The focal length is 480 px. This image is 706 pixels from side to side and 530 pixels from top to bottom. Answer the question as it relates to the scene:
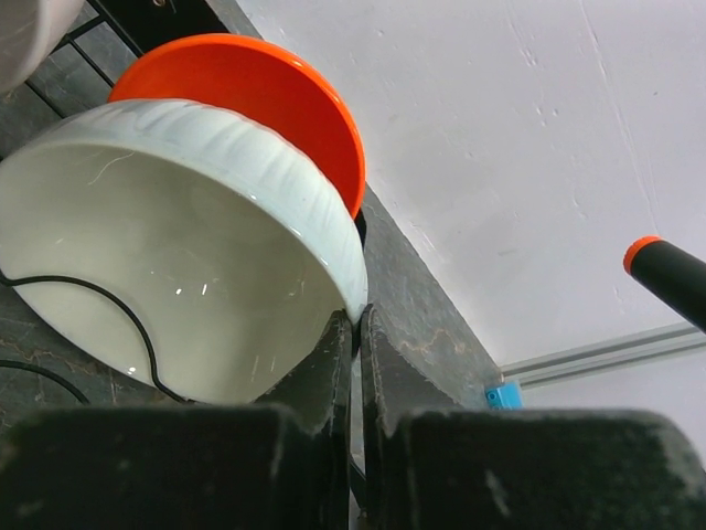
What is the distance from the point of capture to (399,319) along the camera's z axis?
1.454ft

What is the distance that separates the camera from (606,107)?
0.431 m

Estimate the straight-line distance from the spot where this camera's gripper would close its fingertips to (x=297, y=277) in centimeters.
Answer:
3.1

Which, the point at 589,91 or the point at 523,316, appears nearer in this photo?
the point at 589,91

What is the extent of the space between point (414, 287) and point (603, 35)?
28.2 cm

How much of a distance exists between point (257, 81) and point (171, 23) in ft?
0.242

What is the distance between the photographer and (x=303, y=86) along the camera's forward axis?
0.618 feet

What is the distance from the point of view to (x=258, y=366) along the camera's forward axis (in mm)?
184

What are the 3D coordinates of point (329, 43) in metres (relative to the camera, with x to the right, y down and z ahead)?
(-0.021, -0.199, 0.428)

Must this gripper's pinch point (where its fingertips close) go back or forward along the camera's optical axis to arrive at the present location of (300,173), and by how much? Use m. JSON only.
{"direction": "back", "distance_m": 0.026}

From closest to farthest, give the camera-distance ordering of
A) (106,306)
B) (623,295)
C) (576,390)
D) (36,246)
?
(36,246) → (106,306) → (623,295) → (576,390)

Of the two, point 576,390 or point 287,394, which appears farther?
point 576,390

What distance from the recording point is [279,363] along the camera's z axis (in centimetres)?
17.9

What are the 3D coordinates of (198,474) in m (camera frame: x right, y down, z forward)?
(-0.010, 0.014, 0.032)

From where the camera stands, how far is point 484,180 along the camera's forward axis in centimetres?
49.9

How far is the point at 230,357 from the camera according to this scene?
18.8 cm

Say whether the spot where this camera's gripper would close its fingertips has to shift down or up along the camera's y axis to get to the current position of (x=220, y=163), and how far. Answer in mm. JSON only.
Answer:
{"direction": "up", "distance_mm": 41}

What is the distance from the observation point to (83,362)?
0.188m

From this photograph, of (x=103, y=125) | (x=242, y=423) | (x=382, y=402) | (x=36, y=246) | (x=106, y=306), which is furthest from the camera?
(x=106, y=306)

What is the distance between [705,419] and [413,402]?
1.976 feet

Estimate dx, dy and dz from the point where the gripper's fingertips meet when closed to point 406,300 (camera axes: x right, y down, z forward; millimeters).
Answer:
(51, 18, 321)

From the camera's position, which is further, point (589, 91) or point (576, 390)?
point (576, 390)

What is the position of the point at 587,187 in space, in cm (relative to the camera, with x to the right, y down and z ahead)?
(24.2, -8.0, 48.6)

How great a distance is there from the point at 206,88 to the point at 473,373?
468 millimetres

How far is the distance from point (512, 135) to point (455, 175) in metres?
0.069

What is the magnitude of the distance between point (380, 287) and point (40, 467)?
1.323 ft

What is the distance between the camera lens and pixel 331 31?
0.421 meters
